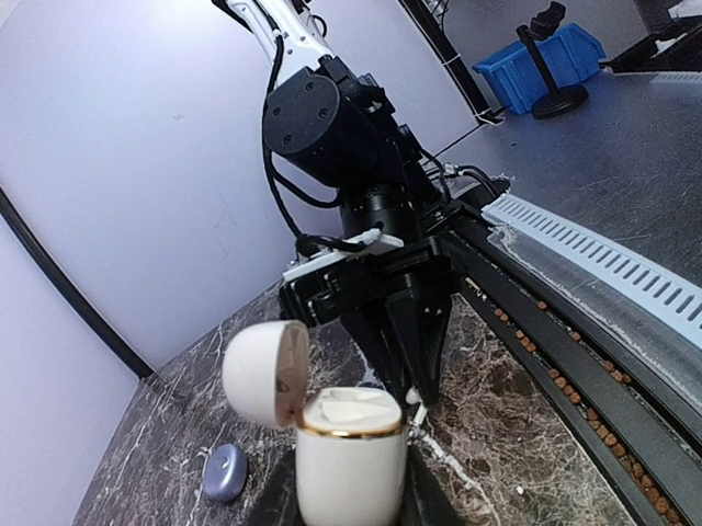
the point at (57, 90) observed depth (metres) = 0.606
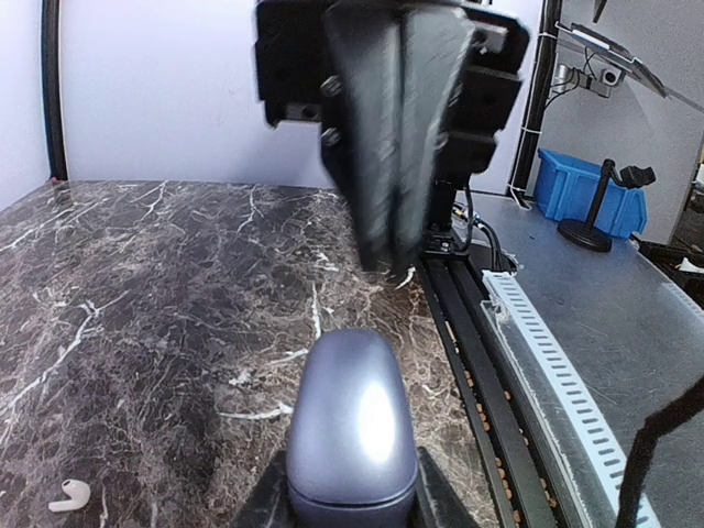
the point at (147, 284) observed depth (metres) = 0.359
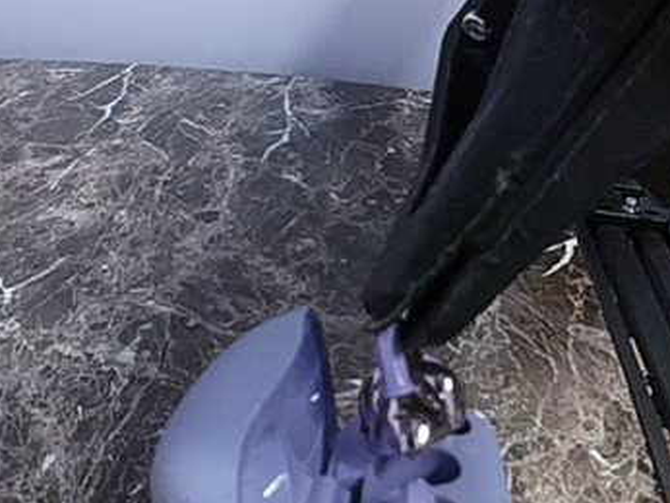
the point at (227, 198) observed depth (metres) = 0.436
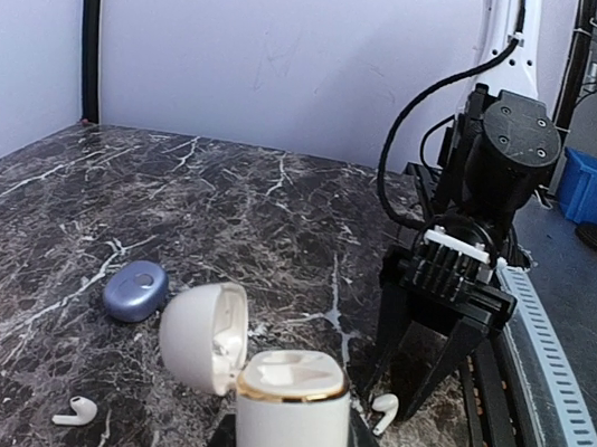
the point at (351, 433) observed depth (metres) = 0.074
